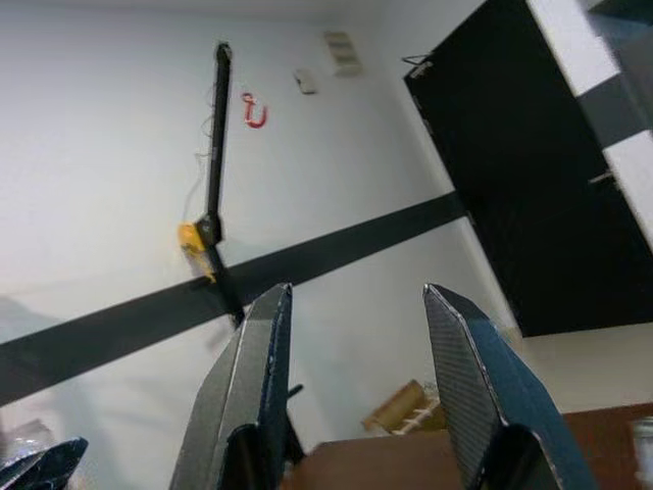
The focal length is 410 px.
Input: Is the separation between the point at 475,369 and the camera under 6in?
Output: yes
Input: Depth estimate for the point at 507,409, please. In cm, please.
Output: Seen from the camera, the point at 507,409 lies at a depth of 6.7cm.
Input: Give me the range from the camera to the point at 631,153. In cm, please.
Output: Relative to the camera, the point at 631,153 sits at a depth of 120.1cm.
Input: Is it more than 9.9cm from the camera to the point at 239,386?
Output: no
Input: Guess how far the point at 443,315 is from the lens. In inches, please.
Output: Seen from the camera, the point at 443,315 lies at a depth of 3.8in.
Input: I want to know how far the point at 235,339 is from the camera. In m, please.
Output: The point at 235,339 has a depth from the camera of 0.084m.
